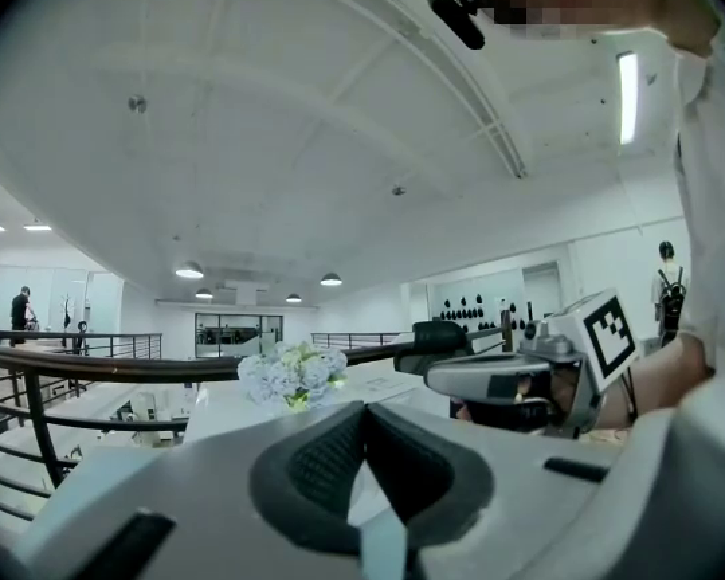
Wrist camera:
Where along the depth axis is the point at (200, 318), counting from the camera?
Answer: About 522.1cm.
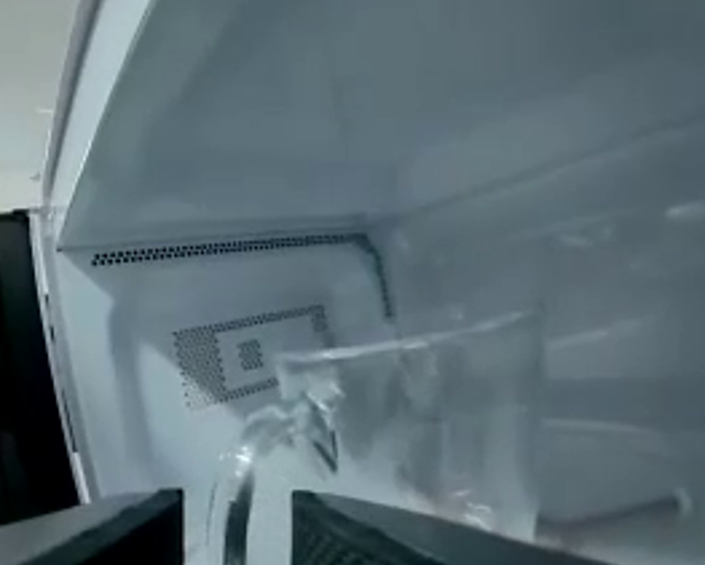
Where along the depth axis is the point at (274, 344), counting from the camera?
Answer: About 28.6cm.
